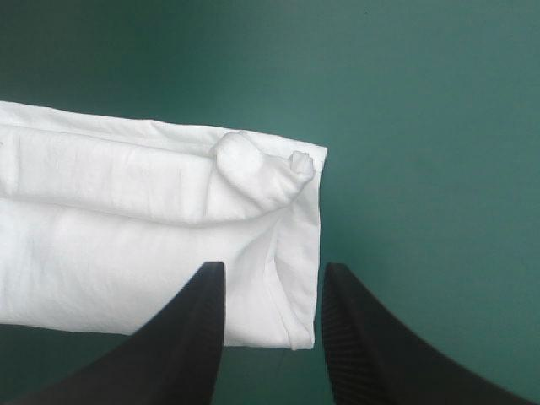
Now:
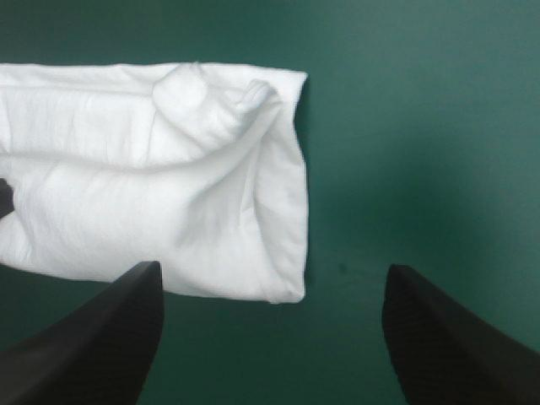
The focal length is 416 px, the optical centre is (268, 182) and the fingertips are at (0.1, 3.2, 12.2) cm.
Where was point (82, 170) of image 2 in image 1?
[102, 219]
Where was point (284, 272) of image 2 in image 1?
[301, 322]
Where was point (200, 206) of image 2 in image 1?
[241, 260]
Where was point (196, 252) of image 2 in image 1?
[234, 302]
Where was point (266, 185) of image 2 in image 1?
[284, 241]
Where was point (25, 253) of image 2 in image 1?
[14, 304]
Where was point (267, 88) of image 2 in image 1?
[310, 159]
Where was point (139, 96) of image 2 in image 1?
[190, 156]
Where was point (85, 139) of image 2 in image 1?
[124, 191]
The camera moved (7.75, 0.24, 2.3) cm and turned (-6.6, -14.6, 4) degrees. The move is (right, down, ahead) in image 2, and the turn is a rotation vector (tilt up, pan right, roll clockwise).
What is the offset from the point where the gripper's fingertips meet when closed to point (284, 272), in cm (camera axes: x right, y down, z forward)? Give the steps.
Same point in image 1: (301, 322)
Lens distortion: small
Without the rotation = (301, 322) rotated by (6.6, 14.6, -4) degrees = (418, 270)
Parallax in x = 418 - 284 = 134 px
Pixels from centre = 418 - 268 = 150 px
Depth = (focal length * move right - pixels from centre * move ahead) / parallax = (416 * 7.75 - 150 * 2.3) / 134 = (3224 - 345) / 134 = 2879 / 134 = 21.5 cm
Right of the camera = (x - centre x) * depth / focal length = (284 - 268) * 21.5 / 416 = 0.8 cm
Down from the camera = (y - centre y) * depth / focal length = (272 - 182) * 21.5 / 416 = 4.7 cm
From the fingertips = (right, down, depth) - fingertips = (0.8, 4.7, 21.5) - (0.1, 3.2, 12.2) = (0.7, 1.5, 9.3) cm
Would the fingertips close on that exact spot? no
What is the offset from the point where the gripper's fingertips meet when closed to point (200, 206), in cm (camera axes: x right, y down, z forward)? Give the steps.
Same point in image 1: (241, 260)
Lens distortion: small
Without the rotation = (241, 260) rotated by (6.6, 14.6, -4) degrees = (352, 210)
Parallax in x = 352 - 200 = 152 px
Pixels from centre = 352 - 268 = 84 px
Depth = (focal length * move right - pixels from centre * move ahead) / parallax = (416 * 7.75 - 84 * 2.3) / 152 = (3224 - 193.2) / 152 = 3030.8 / 152 = 19.9 cm
Right of the camera = (x - centre x) * depth / focal length = (200 - 268) * 19.9 / 416 = -3.3 cm
Down from the camera = (y - centre y) * depth / focal length = (206 - 182) * 19.9 / 416 = 1.1 cm
From the fingertips = (right, down, depth) - fingertips = (-3.3, 1.1, 19.9) - (0.1, 3.2, 12.2) = (-3.4, -2.1, 7.7) cm
Would the fingertips close on that exact spot? no
